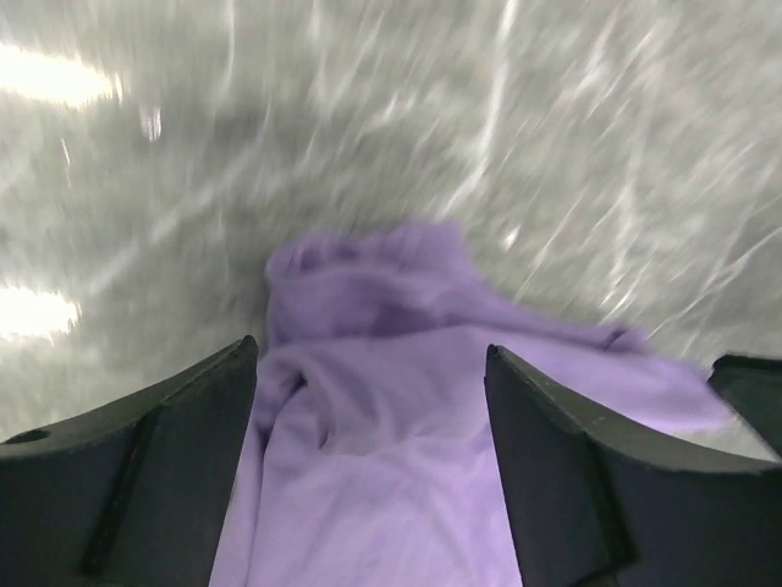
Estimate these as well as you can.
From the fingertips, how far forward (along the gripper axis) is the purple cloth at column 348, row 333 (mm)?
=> 38 mm.
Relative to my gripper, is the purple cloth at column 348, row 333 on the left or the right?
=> Left.
